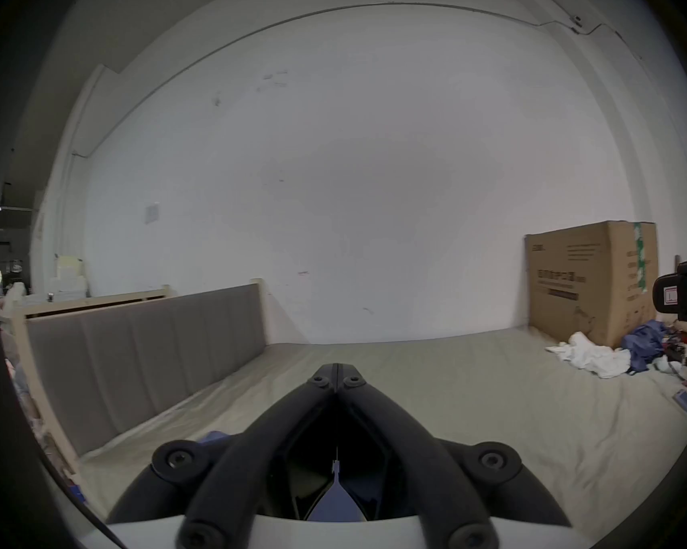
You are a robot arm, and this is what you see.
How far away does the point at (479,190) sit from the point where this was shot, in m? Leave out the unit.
1.016

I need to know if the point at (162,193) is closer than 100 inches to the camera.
yes

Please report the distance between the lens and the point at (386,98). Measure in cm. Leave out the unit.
106.4

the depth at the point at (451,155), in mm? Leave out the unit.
1029

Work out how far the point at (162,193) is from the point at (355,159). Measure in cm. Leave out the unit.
158.4

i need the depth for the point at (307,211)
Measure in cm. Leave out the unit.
119.4

